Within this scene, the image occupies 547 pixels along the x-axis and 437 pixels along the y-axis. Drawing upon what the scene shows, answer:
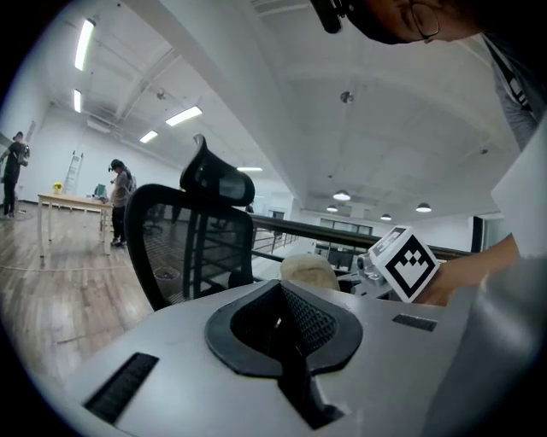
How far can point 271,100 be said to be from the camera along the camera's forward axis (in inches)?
67.04

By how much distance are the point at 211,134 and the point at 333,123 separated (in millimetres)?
3891

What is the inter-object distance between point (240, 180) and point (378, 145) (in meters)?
4.69

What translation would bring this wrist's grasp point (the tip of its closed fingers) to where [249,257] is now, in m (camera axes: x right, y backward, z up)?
(-0.143, -0.504, -0.142)

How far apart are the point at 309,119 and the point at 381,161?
10.132 feet

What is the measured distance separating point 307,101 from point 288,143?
115.3cm

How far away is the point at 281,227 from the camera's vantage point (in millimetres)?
799

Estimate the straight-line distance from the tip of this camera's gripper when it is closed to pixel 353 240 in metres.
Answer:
0.74

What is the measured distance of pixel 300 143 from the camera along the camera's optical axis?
3.79m

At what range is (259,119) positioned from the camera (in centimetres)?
158.0

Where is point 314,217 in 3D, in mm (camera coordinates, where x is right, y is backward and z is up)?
(2389, -8010, 45)

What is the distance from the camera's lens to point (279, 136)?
233.6 cm

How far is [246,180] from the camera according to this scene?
1.765ft

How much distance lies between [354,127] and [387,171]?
2.76 metres

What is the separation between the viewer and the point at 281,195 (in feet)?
19.46

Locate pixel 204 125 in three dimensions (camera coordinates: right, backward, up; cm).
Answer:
(-228.8, -328.4, 294.5)

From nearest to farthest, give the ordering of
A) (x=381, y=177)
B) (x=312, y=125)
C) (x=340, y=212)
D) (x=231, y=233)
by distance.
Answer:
(x=231, y=233) → (x=312, y=125) → (x=381, y=177) → (x=340, y=212)

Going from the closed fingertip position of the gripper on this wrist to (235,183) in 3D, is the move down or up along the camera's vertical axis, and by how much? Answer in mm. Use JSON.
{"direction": "up", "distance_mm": 189}

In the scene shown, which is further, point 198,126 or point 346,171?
point 346,171

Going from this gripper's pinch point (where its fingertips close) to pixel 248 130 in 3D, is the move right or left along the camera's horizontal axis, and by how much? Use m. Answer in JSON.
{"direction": "left", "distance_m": 0.429}

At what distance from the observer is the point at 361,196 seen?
23.131ft

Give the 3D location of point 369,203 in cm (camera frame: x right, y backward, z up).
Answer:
(555.3, -670.8, 86.0)

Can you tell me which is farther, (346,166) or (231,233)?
(346,166)

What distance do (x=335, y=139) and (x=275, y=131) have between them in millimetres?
2456

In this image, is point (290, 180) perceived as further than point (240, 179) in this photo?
Yes

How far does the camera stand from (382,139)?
9.171ft

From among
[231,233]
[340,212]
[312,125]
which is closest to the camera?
[231,233]
